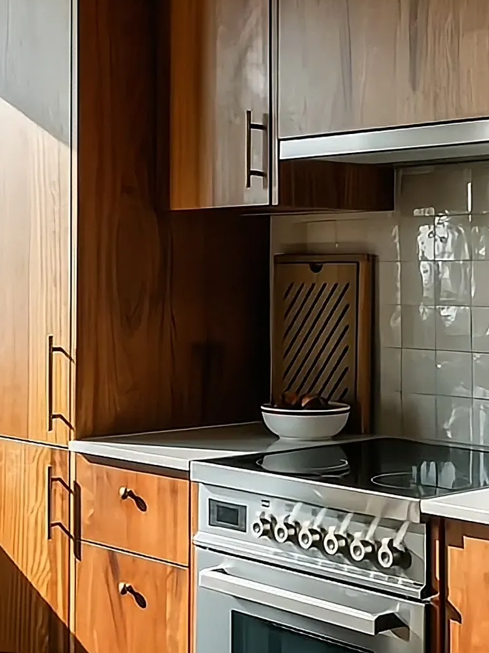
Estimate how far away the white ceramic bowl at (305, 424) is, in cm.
303.5
